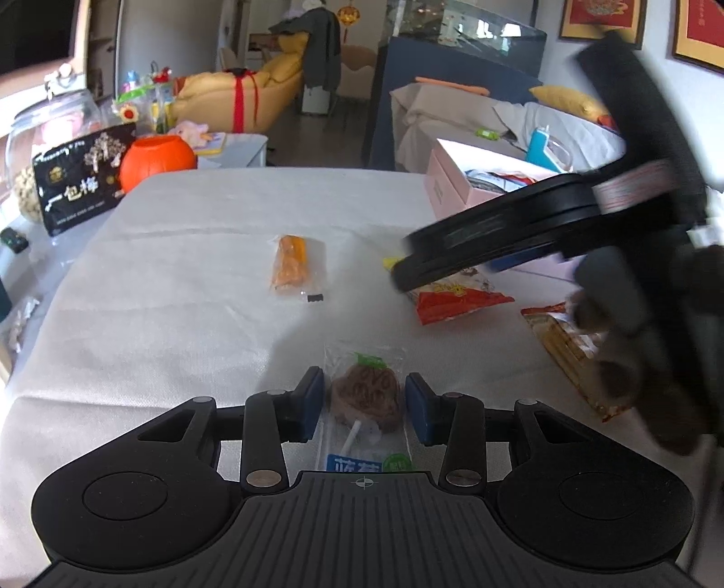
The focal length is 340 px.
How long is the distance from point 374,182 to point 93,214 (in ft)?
1.771

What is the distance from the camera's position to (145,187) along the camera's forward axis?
1.103 ft

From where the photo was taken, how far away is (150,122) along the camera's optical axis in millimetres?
517

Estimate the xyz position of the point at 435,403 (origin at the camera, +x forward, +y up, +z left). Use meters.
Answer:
(0.098, -0.032, -0.022)

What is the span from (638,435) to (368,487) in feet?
0.680

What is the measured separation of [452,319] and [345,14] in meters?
5.575

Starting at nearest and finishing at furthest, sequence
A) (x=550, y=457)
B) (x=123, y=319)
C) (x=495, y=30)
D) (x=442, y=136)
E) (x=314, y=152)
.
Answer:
(x=550, y=457) < (x=123, y=319) < (x=442, y=136) < (x=495, y=30) < (x=314, y=152)

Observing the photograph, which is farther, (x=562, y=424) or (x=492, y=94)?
(x=492, y=94)

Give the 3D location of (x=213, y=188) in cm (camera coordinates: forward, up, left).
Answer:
(33.8, 12.3, 16.7)

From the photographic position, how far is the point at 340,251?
0.879 feet

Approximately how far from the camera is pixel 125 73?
1.904 meters

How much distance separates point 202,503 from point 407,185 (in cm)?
42.4

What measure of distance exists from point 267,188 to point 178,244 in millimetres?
140

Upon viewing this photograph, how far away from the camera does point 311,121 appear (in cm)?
320.2

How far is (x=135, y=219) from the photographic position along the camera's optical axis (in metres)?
0.273

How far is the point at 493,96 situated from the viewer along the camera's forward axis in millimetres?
1593

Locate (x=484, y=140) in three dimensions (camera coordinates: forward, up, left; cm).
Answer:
(131.8, 70.4, -53.5)

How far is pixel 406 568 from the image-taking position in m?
0.039

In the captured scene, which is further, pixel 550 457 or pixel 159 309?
pixel 159 309

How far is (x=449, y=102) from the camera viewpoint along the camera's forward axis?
1480mm

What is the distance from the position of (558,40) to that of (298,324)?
2296mm

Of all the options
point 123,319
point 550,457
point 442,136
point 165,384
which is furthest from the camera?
point 442,136

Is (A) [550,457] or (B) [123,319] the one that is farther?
(B) [123,319]
